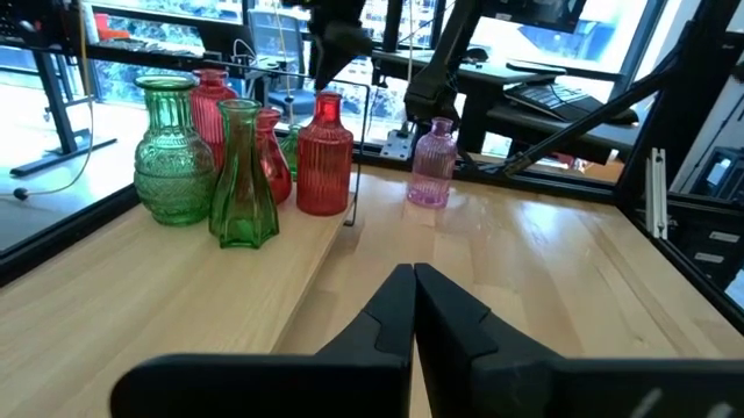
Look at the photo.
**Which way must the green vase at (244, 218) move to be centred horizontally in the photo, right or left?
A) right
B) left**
A) right

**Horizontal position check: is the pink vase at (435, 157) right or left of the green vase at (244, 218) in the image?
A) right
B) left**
A) right

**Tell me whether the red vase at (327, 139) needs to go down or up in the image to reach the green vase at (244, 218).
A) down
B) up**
A) down

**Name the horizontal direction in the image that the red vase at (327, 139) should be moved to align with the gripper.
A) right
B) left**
A) right

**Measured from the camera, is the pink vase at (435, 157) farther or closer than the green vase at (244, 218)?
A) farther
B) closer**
A) farther

